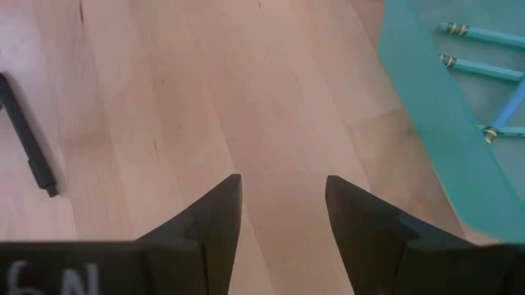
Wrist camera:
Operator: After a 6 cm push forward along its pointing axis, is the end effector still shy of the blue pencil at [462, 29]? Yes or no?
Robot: Yes.
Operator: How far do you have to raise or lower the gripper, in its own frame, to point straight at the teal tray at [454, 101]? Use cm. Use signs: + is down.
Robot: -2.8
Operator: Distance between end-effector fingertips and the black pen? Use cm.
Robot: 23.6
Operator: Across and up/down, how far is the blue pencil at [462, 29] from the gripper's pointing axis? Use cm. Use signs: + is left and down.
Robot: -15.0, -7.1
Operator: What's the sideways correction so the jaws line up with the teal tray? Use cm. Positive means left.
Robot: -9.9
